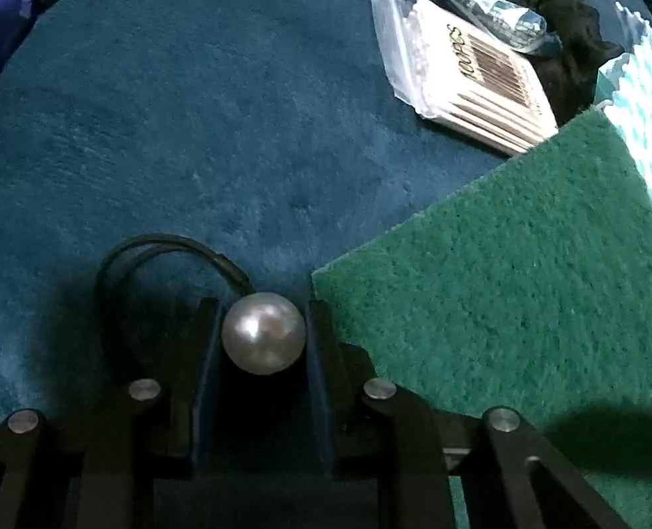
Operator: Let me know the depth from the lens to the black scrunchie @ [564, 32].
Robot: Maybe 169 millimeters.
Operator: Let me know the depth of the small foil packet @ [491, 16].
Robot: Maybe 170 millimeters.
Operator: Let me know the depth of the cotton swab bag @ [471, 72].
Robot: Maybe 147 millimeters.
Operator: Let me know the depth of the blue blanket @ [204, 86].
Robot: Maybe 134 millimeters.
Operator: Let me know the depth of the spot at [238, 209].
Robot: Maybe 128 millimeters.
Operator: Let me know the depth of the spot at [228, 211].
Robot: Maybe 127 millimeters.
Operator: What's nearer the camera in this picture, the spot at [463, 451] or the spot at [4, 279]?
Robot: Looks like the spot at [463, 451].
